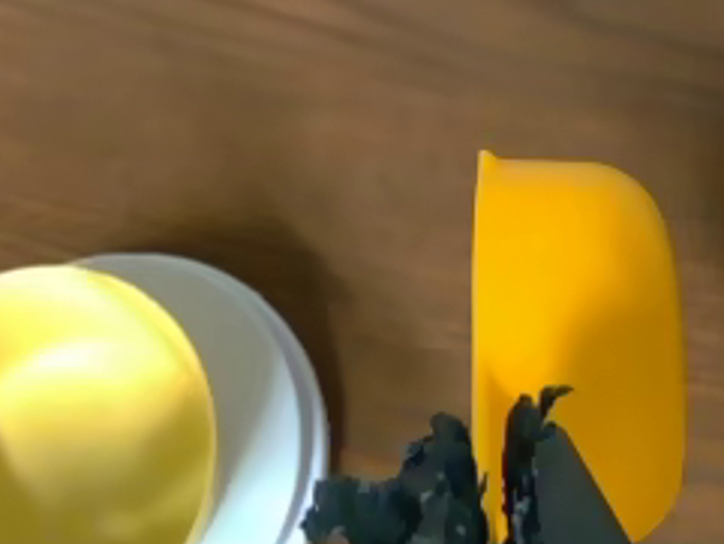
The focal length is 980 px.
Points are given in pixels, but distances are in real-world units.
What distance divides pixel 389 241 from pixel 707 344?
0.132 metres

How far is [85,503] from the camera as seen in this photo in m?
0.351

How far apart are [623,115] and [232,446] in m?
0.207

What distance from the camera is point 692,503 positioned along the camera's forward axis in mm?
355

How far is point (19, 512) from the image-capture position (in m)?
0.353

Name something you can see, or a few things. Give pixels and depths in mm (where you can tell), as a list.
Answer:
- yellow scoop (578, 302)
- pale yellow-green bowl (25, 425): 360 mm
- white kitchen scale (280, 416): 349 mm

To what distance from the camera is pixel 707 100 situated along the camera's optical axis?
1.315 feet

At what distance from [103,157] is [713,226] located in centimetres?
26.0

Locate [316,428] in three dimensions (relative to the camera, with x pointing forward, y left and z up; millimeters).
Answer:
(361, 15, -55)

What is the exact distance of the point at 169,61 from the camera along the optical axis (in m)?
0.444

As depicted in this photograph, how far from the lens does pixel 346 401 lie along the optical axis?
0.385 metres

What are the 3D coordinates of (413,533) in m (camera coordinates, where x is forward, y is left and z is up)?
(0.080, -0.004, -0.021)

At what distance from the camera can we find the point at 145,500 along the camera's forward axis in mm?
347

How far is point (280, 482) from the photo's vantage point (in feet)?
1.128

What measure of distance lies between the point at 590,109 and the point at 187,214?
0.579 feet
